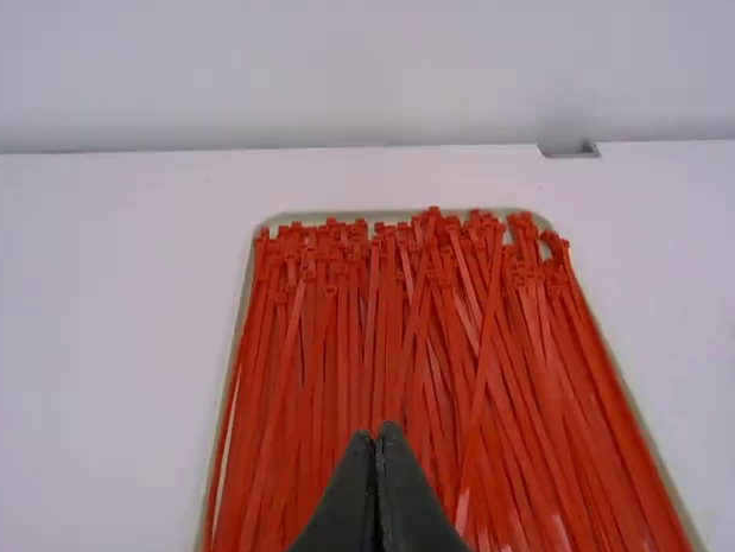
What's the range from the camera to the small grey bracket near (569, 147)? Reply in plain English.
The camera is separated from the small grey bracket near (569, 147) by 54.7 centimetres.
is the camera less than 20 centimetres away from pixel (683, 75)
no
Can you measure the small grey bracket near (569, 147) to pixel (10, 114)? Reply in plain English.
Measured in 3D, the distance from the small grey bracket near (569, 147) to pixel (10, 114) is 62.1 centimetres.
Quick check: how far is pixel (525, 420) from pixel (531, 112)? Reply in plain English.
Pixel (525, 420) and pixel (531, 112) sit about 37.7 centimetres from each other.
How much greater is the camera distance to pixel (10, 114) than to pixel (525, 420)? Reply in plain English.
Relative to the camera, pixel (10, 114) is deeper than pixel (525, 420) by 21.9 centimetres.
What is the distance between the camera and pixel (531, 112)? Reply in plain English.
The camera sees pixel (531, 112) at a depth of 52.0 centimetres.
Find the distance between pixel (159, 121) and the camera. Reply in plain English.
The scene depth at pixel (159, 121) is 50.7 centimetres.
